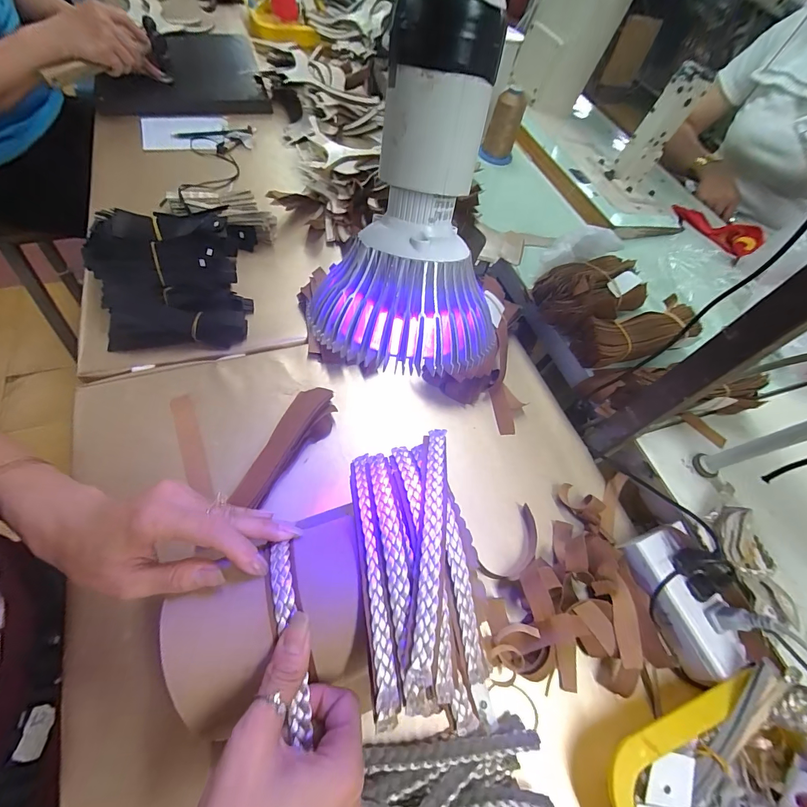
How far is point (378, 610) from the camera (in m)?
0.25
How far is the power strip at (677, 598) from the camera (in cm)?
35.6
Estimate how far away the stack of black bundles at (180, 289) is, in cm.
45.1
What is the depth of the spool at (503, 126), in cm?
69.6
